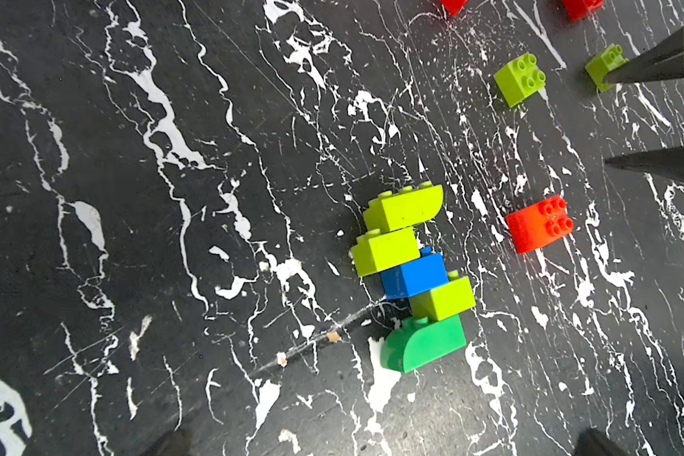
lateral correction for the lime green lego brick at pixel [400, 210] = Right 0.01 meters.
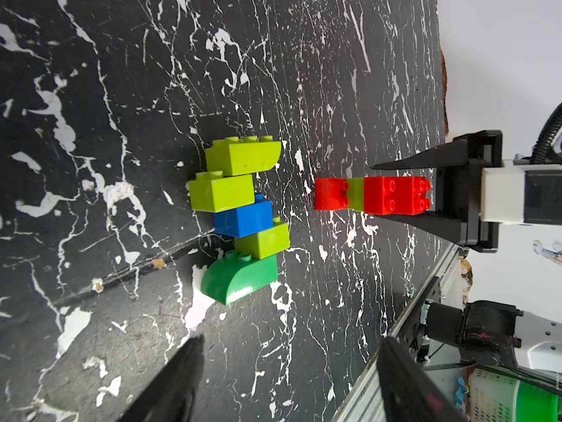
lateral correction for the blue block at pixel [240, 221] = Left 0.03 meters.
